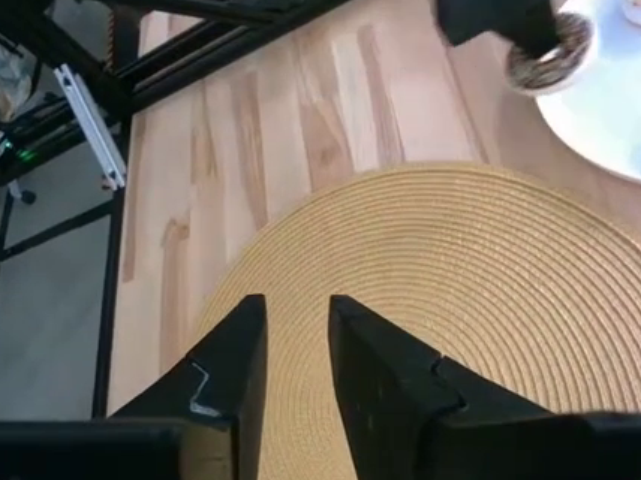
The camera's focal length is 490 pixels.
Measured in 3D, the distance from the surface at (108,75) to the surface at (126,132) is 7.2 centimeters.
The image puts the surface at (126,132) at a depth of 59.8 centimeters.
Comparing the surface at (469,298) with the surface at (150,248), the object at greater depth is the surface at (150,248).
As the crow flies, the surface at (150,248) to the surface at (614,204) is 40.0 centimeters.
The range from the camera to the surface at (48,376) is 168.6 centimeters.
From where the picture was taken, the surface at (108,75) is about 56.1 centimeters away.
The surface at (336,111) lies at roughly 46.1 centimeters from the camera.
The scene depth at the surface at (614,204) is 33.0 centimeters.
